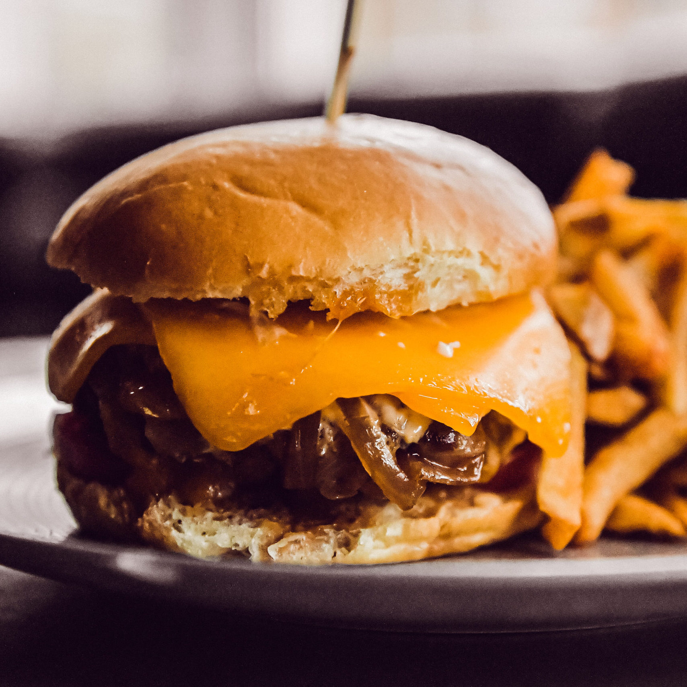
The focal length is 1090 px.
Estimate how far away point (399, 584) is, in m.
0.20
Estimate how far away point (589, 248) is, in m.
0.31
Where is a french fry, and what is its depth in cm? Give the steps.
Location: (565, 467)
Endpoints: (555, 547), (578, 349)
Apparent span = √((578 - 555)² + (547 - 349)²) = 199 px
True span ≈ 4.6 cm
Depth = focal length · true span / apparent span = 1090 · 4.6 / 199 = 25.2 cm
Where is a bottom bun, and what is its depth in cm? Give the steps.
Location: (308, 542)
Endpoints: (77, 521), (531, 528)
Apparent span = √((531 - 77)² + (528 - 521)²) = 454 px
True span ≈ 10.0 cm
Depth = focal length · true span / apparent span = 1090 · 10.0 / 454 = 24.0 cm
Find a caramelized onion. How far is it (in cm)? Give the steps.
Location: (378, 454)
Endpoints: (343, 399), (411, 506)
Apparent span = √((411 - 343)² + (506 - 399)²) = 127 px
True span ≈ 2.7 cm
Depth = focal length · true span / apparent span = 1090 · 2.7 / 127 = 23.2 cm
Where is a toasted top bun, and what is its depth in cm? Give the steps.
Location: (312, 221)
Endpoints: (61, 221), (549, 218)
Apparent span = √((549 - 61)² + (221 - 218)²) = 488 px
True span ≈ 10.6 cm
Depth = focal length · true span / apparent span = 1090 · 10.6 / 488 = 23.7 cm
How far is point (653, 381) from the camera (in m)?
0.28
